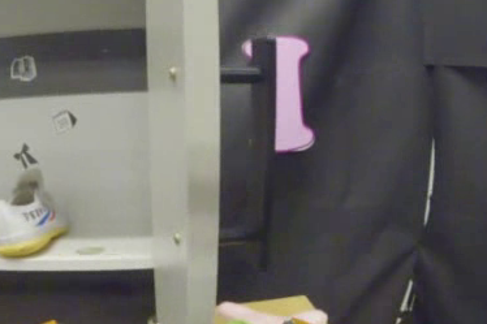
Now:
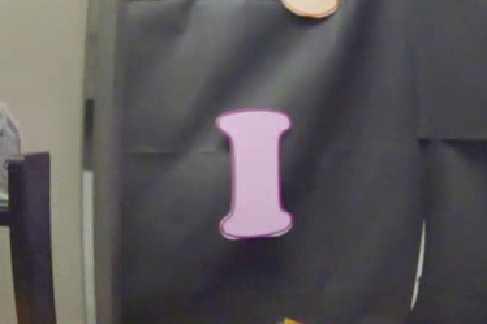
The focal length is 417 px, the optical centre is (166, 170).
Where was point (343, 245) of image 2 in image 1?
[360, 162]
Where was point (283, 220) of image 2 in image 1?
[306, 136]
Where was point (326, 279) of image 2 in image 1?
[347, 192]
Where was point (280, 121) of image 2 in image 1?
[300, 47]
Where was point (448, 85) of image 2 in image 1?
[450, 18]
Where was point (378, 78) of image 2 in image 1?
[386, 11]
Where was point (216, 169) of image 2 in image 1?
[242, 89]
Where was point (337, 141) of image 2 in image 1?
[352, 67]
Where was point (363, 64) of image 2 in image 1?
out of view
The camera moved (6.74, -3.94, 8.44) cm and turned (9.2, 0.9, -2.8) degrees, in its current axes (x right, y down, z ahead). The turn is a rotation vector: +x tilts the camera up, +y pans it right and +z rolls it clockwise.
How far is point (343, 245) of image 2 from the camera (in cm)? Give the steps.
Match in image 1: (360, 162)
Lens distortion: too large to triangulate
Estimated depth ≈ 90.5 cm
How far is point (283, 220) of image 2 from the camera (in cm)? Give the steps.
Match in image 1: (306, 136)
Lens distortion: too large to triangulate
Estimated depth ≈ 90.1 cm
